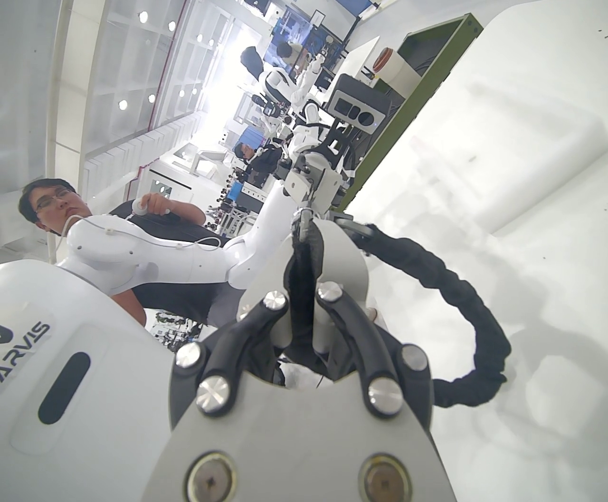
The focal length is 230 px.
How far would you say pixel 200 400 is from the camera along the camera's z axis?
5.5cm

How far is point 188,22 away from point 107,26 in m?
2.02

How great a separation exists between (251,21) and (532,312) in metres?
6.70

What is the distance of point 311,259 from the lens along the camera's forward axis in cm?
11.6

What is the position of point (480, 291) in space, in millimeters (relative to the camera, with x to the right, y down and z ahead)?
(227, 63, 285)

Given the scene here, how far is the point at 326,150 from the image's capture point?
0.906 feet

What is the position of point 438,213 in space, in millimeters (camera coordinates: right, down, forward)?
(232, -49, 389)

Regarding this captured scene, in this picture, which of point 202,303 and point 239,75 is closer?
point 202,303

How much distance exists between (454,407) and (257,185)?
4.70m

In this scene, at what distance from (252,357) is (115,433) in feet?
0.92

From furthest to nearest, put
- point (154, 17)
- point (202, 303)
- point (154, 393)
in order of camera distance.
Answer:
point (154, 17), point (202, 303), point (154, 393)

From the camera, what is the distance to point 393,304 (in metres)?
0.40

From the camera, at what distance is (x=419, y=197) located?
0.44 meters

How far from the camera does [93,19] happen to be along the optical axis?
2903 millimetres

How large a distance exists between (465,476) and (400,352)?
30.2cm

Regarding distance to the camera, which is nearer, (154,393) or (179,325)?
(154,393)

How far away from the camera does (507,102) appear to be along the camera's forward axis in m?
0.32

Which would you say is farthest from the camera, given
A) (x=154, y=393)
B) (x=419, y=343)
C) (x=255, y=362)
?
(x=419, y=343)

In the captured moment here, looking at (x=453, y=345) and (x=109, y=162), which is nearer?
(x=453, y=345)

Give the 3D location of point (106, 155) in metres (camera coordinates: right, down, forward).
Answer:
(-3.913, -1.707, 4.230)

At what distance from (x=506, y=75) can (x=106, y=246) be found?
0.74 meters

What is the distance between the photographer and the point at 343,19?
156.22 inches

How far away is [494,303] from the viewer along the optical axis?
267mm
